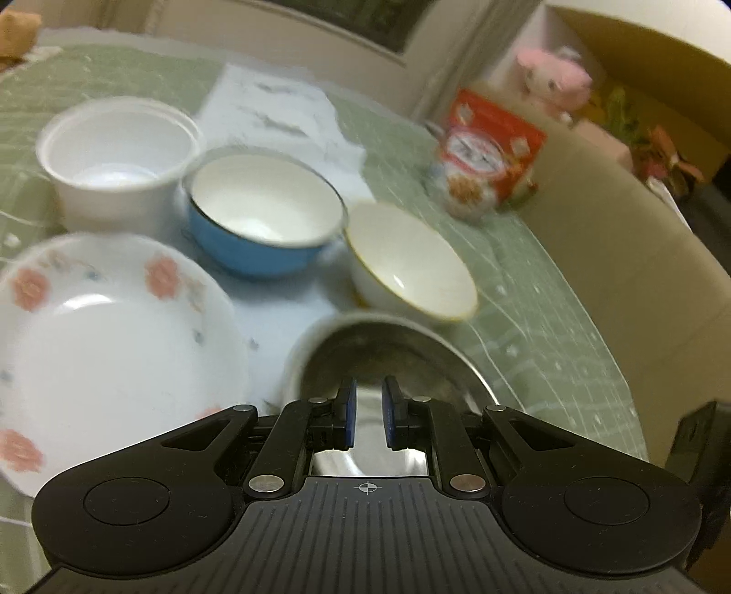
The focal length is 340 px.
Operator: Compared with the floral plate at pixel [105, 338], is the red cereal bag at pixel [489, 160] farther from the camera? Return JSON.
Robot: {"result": true}
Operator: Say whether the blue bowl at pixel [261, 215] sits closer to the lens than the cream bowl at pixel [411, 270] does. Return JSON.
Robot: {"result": true}
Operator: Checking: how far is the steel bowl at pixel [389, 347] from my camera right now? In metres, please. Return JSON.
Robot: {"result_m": 0.247}
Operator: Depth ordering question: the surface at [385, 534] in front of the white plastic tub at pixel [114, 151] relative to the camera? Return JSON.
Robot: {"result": true}
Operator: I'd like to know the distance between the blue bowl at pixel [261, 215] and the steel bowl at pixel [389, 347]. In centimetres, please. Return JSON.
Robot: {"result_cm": 17.7}
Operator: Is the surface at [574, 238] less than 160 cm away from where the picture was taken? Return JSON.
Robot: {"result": true}
